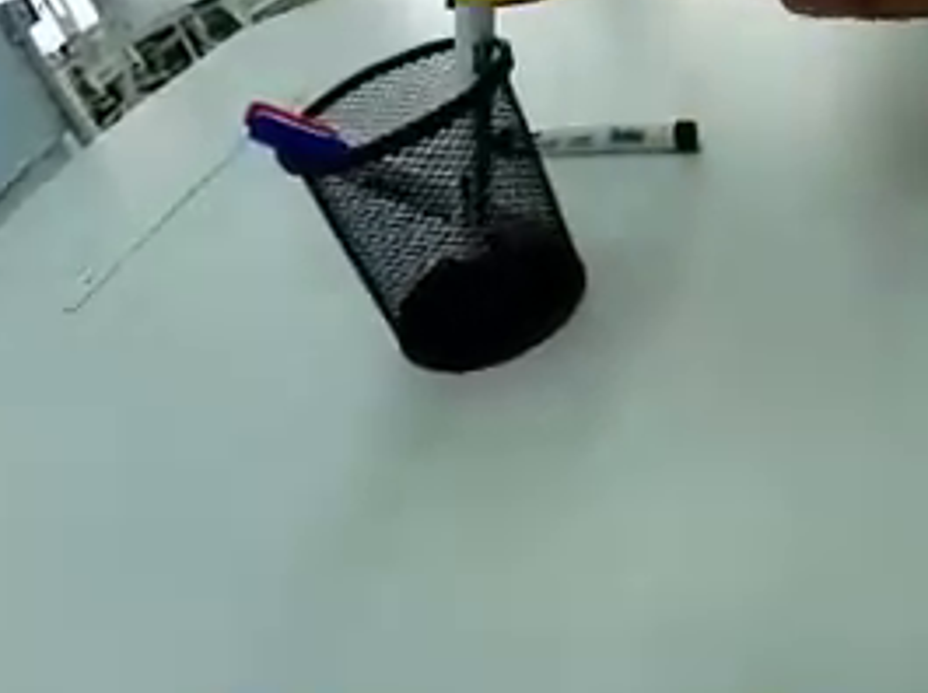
The true width of the pen holder is 7.2 centimetres.
In this image, the depth of the pen holder is roughly 23.0 centimetres.
